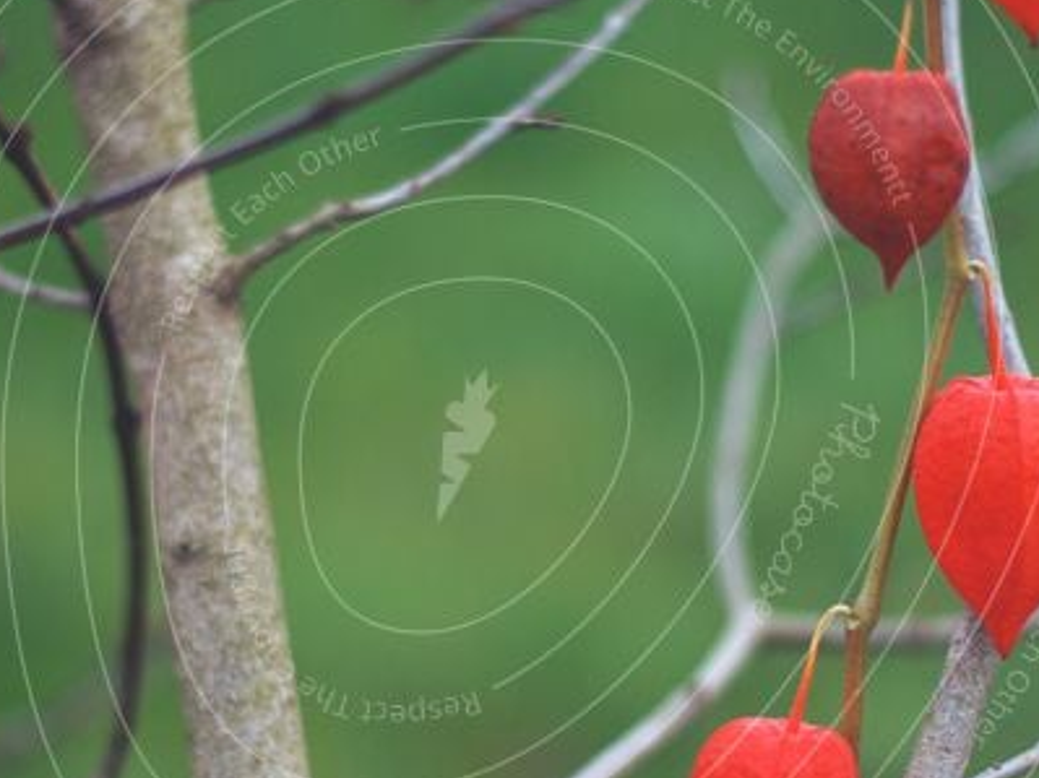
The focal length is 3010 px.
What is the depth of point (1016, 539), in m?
0.590
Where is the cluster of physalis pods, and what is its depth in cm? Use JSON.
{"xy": [962, 430], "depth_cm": 58.8}
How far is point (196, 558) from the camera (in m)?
0.625
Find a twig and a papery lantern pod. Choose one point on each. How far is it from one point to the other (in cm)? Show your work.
Twig: pixel (428, 61), depth ≈ 54.9 cm
Papery lantern pod: pixel (1006, 487), depth ≈ 58.3 cm
Gap in the image plane ≈ 13.6 cm
Depth gap = 58.3 - 54.9 = 3.4 cm
Straight-line distance = √(gap in the image plane² + depth gap²) = √(13.6² + 3.4²) = 14.0 cm
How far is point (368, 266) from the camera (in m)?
0.803
